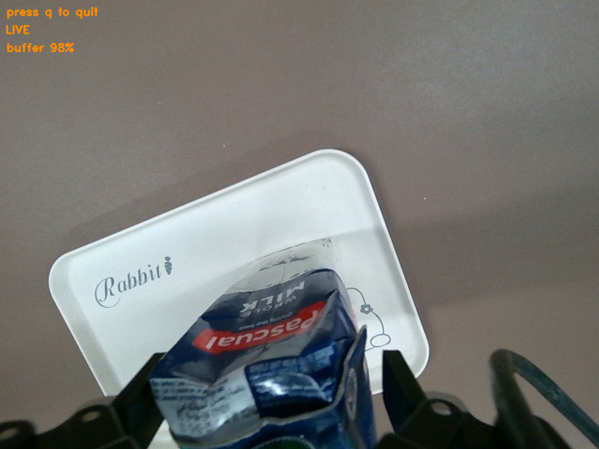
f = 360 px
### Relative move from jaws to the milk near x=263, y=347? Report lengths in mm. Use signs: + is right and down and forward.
(-3, -23, -38)

